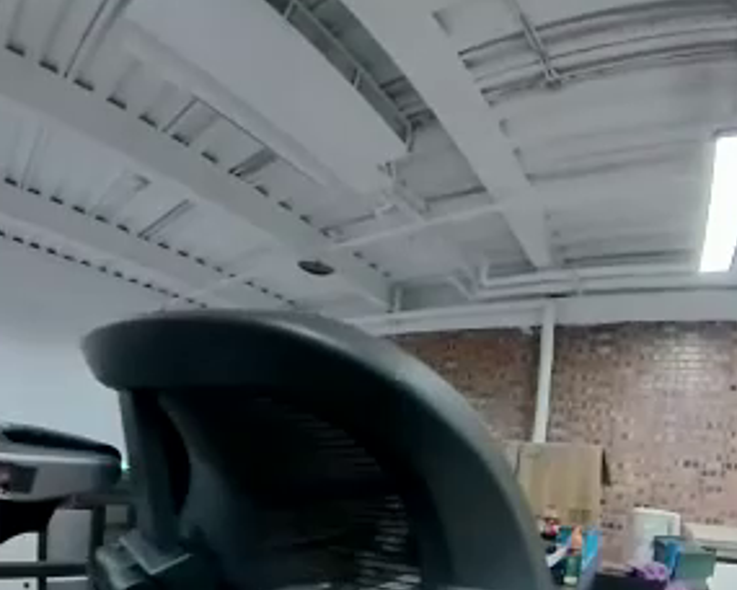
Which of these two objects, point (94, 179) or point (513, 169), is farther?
point (94, 179)

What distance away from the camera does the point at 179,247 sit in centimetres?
437.0

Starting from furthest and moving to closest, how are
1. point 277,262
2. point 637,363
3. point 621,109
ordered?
1. point 277,262
2. point 637,363
3. point 621,109

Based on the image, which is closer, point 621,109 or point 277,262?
point 621,109

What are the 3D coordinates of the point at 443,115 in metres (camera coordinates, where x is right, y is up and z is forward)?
(0.351, 0.893, 1.911)

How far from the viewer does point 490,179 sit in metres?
2.305

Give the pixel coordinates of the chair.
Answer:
[265,425]

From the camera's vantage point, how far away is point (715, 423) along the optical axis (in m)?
2.168

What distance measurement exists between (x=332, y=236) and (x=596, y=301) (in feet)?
8.055

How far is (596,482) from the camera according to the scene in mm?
1110

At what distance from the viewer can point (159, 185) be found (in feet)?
10.585

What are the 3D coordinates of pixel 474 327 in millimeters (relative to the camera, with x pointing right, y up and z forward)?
(1028, -292, 3727)

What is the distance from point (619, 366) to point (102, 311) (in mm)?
6210

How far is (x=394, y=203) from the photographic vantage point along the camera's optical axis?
260.9cm

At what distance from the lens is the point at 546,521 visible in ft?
3.385

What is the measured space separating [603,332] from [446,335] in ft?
5.029

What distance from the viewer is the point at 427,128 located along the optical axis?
2.377 metres

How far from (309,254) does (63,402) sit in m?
3.974
